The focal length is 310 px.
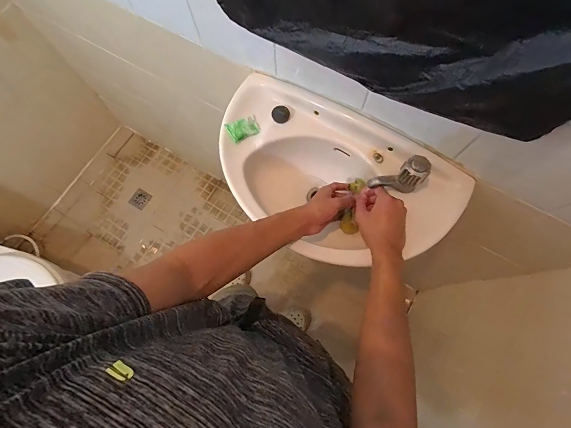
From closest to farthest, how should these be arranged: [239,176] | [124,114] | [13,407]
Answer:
[13,407] < [239,176] < [124,114]

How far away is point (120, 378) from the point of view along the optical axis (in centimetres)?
21.0

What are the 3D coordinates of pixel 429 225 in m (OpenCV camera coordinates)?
(0.274, 0.022, 0.597)

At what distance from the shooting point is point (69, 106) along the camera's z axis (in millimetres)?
1540

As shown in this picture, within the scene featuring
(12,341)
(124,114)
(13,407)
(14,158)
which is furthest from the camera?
(124,114)

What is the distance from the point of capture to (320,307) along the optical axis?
1.551 m

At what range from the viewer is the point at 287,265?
5.343 feet

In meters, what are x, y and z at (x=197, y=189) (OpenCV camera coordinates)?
(-0.490, -0.135, 1.746)

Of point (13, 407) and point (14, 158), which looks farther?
point (14, 158)

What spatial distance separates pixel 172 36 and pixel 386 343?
1649mm

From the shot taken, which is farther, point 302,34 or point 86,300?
point 302,34

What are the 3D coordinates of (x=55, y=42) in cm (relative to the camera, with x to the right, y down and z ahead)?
(-100.8, -75.0, 137.1)

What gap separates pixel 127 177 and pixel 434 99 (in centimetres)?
174.0

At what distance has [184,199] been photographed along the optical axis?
5.762ft

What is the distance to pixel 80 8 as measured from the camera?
1.359 m

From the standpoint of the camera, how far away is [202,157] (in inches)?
72.17

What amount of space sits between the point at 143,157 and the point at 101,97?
14.23 inches

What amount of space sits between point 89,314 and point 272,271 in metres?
1.388

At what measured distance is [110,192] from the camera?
175.6 cm

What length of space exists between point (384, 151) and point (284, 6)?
329 mm

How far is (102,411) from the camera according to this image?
0.185m

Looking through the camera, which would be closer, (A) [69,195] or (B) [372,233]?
(B) [372,233]

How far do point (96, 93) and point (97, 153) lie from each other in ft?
1.135
